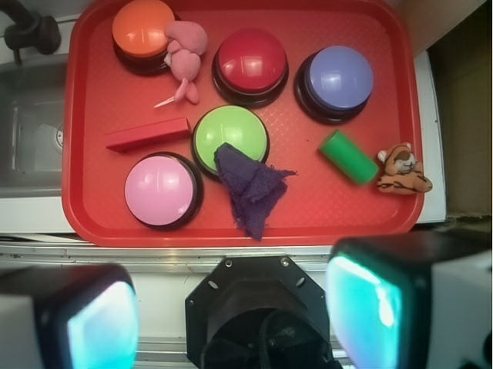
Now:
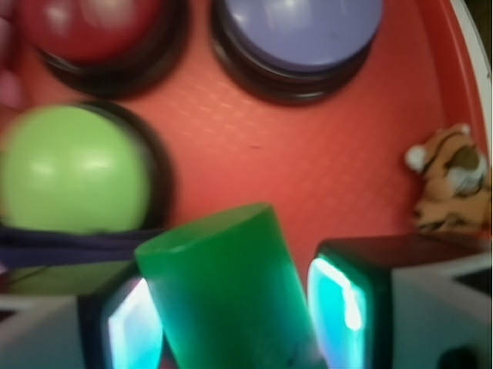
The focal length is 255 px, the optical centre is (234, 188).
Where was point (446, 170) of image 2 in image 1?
[394, 161]
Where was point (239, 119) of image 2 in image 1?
[301, 126]
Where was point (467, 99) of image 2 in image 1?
[411, 131]
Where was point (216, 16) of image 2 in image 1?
[300, 80]
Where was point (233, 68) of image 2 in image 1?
[304, 103]
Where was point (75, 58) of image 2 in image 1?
[241, 88]
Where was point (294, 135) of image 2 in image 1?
[326, 137]
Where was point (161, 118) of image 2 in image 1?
[265, 120]
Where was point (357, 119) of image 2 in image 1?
[356, 134]
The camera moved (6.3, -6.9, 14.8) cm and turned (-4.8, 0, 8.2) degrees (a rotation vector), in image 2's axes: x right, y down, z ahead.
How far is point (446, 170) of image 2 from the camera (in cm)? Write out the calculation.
Same point in image 1: (394, 161)
Lens distortion: too large to triangulate
Estimated depth ≈ 12.2 cm
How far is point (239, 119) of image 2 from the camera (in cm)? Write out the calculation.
Same point in image 1: (301, 126)
Lens distortion: small
Corrected for the turn = (301, 126) rotated by (4.8, 0, -8.2) degrees = (291, 94)
Parallax in x = 291 - 239 = 52 px
Pixels from centre = 291 - 234 = 57 px
Depth = (focal length × move right - pixels from centre × move ahead) / parallax = (255 × 6.3 - 57 × 14.8) / 52 = (1606.5 - 843.6) / 52 = 762.9 / 52 = 14.7 cm
